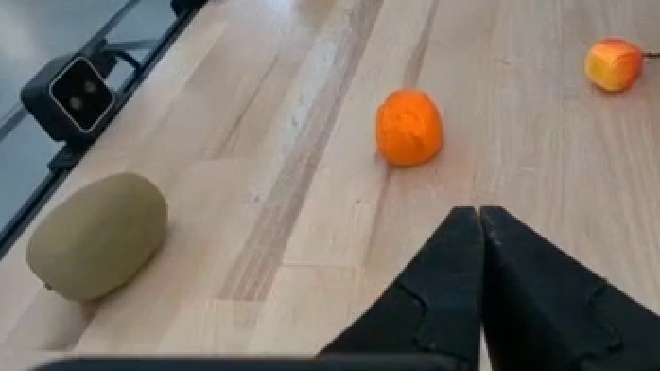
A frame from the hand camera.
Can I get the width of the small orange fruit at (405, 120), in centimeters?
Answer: 3.5
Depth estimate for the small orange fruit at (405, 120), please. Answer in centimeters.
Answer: 33.0
